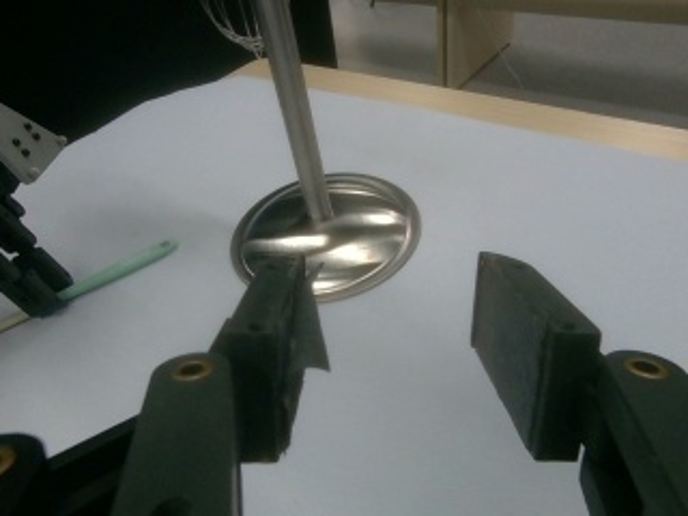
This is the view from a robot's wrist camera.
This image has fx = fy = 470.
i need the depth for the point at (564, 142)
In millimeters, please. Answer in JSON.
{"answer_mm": 401}
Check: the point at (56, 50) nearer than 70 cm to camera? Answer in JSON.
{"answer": true}
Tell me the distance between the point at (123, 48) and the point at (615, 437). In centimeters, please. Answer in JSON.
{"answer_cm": 70.3}
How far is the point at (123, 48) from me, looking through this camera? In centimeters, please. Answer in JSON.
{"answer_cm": 61.0}
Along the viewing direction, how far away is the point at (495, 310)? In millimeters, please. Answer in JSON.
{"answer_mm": 90}
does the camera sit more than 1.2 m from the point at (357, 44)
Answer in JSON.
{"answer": true}
